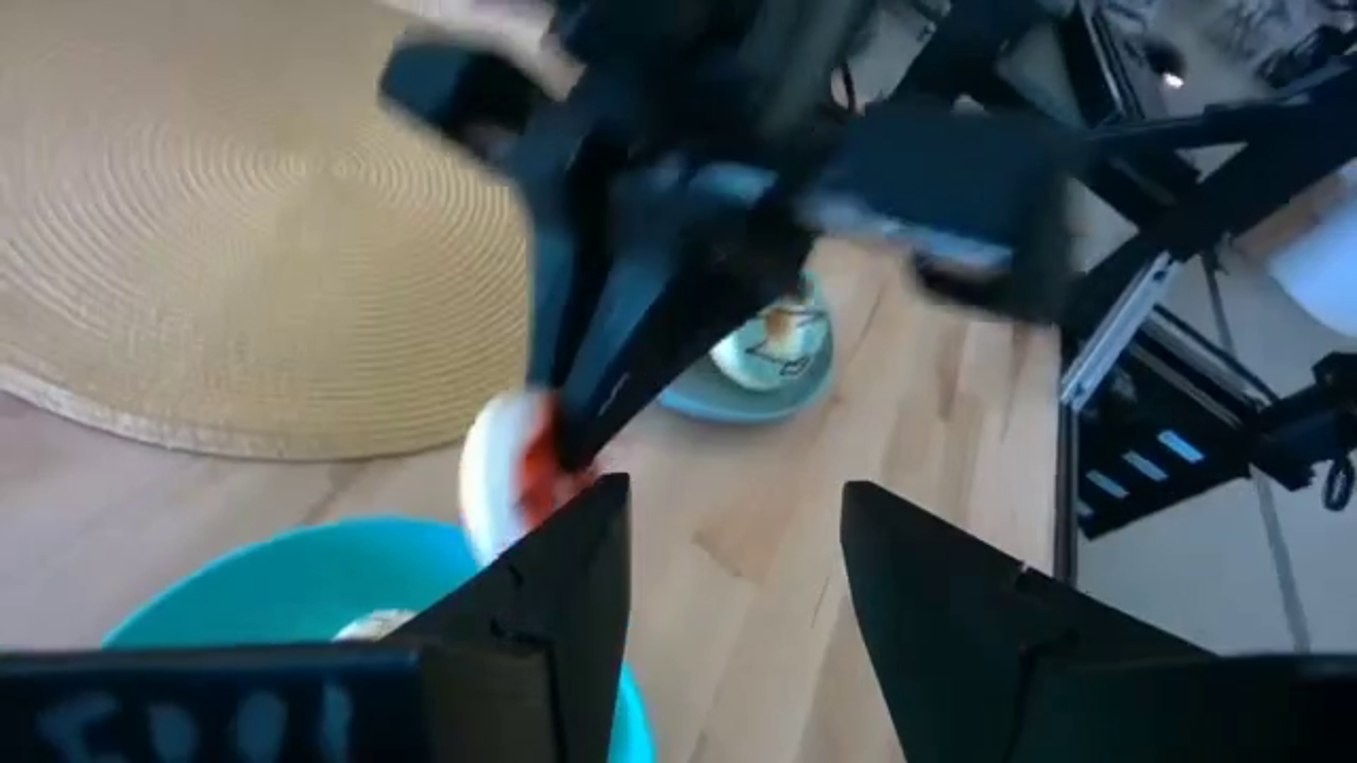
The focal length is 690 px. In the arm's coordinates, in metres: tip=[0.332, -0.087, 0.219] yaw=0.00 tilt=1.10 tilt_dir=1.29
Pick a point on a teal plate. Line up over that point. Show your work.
Teal plate: pixel (304, 581)
Going straight down, the gripper lands at: (439, 752)
Gap right in the image ≈ -0.064 m
Gap up in the image ≈ 0.049 m
Image right, in the arm's axes = (cos(yaw), sin(yaw)) = (cos(0.00), sin(0.00)) = (1.000, 0.000)
Image up, in the arm's axes = (-sin(yaw), cos(yaw)) = (0.000, 1.000)
Move = gap right * image right + gap up * image up = -0.064 * (1.000, 0.000) + 0.049 * (0.000, 1.000) = (-0.064, 0.049) m
New position = tip + move = (0.332, -0.087) + (-0.064, 0.049) = (0.268, -0.038) m
Length of the move = sqrt((-0.064)^2 + 0.049^2) = 0.081 m
Lined up before moving (within 0.02 m)? 0.081 >= 0.02, so no
